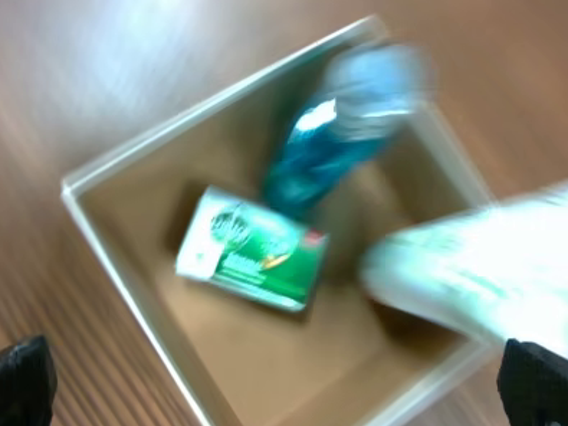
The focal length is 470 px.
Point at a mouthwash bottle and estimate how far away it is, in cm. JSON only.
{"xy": [348, 120], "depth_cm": 19.9}
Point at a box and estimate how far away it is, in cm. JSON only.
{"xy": [317, 379], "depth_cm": 33.1}
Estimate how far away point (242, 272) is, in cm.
30.7
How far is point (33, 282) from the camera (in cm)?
32.0
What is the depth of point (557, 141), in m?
0.396
